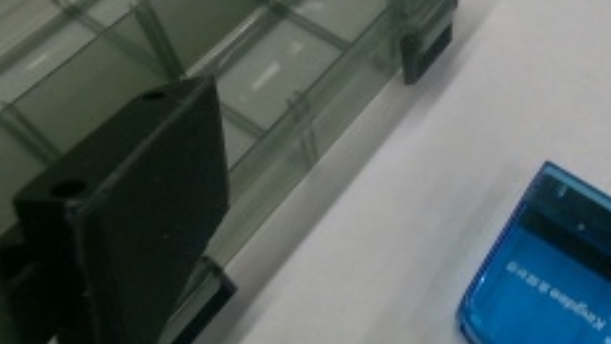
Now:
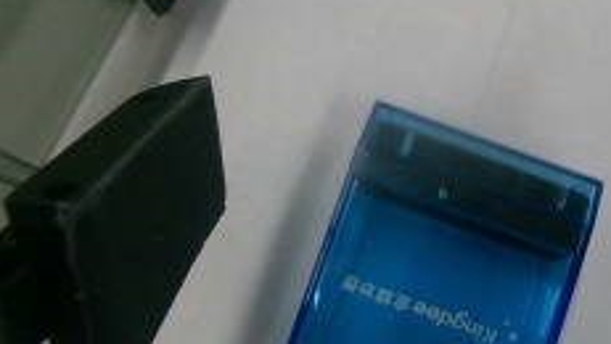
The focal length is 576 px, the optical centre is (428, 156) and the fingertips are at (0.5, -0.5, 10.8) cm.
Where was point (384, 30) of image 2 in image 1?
[550, 125]
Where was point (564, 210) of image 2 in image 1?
out of view
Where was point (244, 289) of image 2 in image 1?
[427, 268]
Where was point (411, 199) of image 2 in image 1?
[559, 225]
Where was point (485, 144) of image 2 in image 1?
out of view
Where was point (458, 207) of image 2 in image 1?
[591, 238]
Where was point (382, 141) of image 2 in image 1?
[547, 185]
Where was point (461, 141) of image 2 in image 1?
[598, 197]
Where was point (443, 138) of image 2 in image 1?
[586, 194]
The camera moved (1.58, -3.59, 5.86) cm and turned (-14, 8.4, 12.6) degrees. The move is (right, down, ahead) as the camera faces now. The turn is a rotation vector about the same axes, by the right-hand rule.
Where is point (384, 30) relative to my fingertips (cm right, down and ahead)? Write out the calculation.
In image 1: (550, 125)
Lens distortion: small
With the camera's turn undone = (550, 125) rotated by (14, -8.4, -12.6) degrees = (442, -36)
Shift in y = -36 - 30 = -66 px
Pixels from centre = -36 - 156 = -192 px
Depth = (focal length × move down - pixels from centre × move ahead) / shift = (576 × (-3.59) - (-192) × 5.86) / (-66) = (-2067.84 - (-1125.12)) / (-66) = -942.72 / (-66) = 14.3 cm
Right of the camera = (x - centre x) × depth / focal length = (384 - 428) × 14.3 / 576 = -1.1 cm
Down from the camera = (y - centre y) × depth / focal length = (30 - 156) × 14.3 / 576 = -3.1 cm
From the fingertips = (right, down, depth) - fingertips = (-1.1, -3.1, 14.3) - (0.5, -0.5, 10.8) = (-1.6, -2.6, 3.5) cm
Would closing now pinch that exact spot? no
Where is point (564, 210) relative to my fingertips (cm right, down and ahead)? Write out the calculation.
In image 1: out of view, so can't triangulate
Estimated depth ≈ 11.6 cm
Right of the camera = (x - centre x) × depth / focal length = (564 - 428) × 11.6 / 576 = 2.7 cm
Down from the camera = (y - centre y) × depth / focal length = (210 - 156) × 11.6 / 576 = 1.1 cm
From the fingertips = (right, down, depth) - fingertips = (2.7, 1.1, 11.6) - (0.5, -0.5, 10.8) = (2.2, 1.6, 0.8) cm
Would closing now pinch that exact spot? maybe
